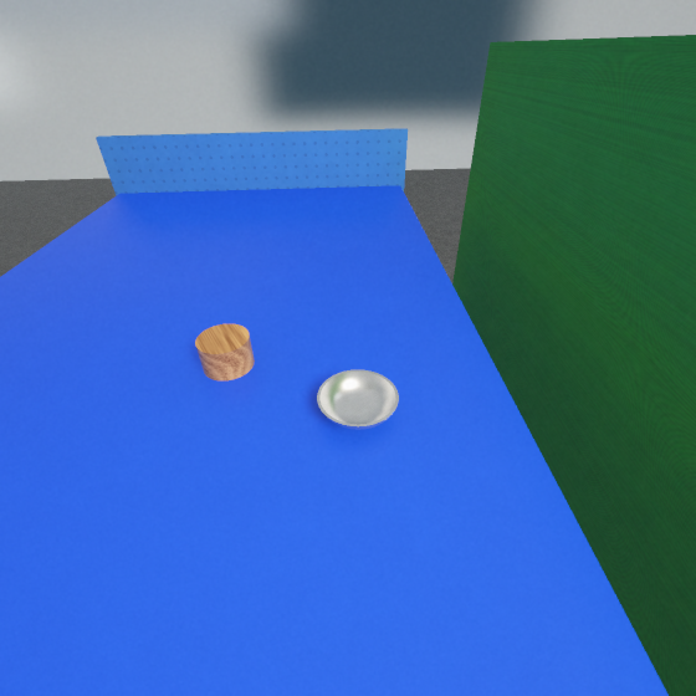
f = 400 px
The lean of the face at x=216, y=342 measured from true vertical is 90°.
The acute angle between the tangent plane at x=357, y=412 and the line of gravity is 90°.
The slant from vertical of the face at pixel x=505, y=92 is 0°.
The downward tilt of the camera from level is 37°.
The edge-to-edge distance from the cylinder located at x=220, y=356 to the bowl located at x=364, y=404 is 10.2 cm.
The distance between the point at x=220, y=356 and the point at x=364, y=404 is 16.6 cm.
